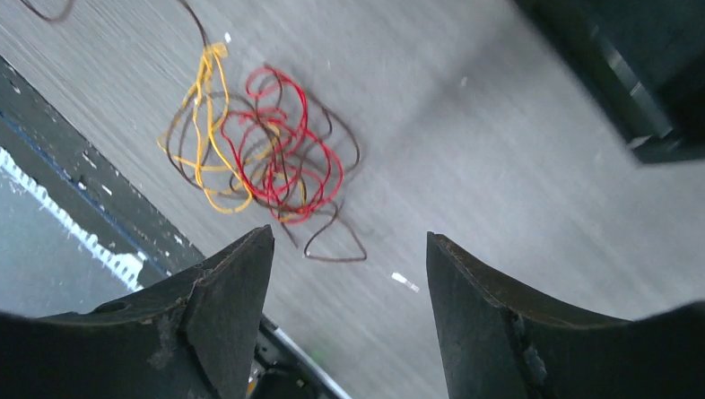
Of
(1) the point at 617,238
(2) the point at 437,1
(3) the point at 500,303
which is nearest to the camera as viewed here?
(3) the point at 500,303

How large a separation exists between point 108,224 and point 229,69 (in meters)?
0.24

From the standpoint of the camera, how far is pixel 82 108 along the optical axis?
0.36 metres

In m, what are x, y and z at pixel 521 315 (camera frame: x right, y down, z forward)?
(0.030, 0.020, 0.068)

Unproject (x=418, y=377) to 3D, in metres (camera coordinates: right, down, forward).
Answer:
(0.062, 0.167, 0.364)

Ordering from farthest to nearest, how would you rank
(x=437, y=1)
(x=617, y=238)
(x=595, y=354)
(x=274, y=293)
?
(x=274, y=293), (x=617, y=238), (x=437, y=1), (x=595, y=354)

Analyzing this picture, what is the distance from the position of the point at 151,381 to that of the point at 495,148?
0.24 metres

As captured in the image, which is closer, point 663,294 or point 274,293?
point 663,294

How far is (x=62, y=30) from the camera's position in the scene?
333 mm

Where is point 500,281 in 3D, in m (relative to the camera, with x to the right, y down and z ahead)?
(0.036, 0.020, 0.094)

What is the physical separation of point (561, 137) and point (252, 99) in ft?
0.72

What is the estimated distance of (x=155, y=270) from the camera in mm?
421

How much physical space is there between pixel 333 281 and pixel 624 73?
26.1cm

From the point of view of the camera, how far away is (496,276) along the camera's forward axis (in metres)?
0.10

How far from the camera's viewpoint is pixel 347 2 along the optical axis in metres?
0.25

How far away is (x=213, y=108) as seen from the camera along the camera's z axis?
31.5cm

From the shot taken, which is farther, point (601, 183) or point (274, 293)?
point (274, 293)

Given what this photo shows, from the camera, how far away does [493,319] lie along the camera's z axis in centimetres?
7.7

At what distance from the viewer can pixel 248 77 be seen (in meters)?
0.29

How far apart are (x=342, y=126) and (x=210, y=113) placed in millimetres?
115

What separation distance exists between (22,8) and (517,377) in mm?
462

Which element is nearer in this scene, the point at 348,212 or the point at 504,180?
the point at 504,180

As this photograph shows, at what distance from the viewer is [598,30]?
0.17 meters
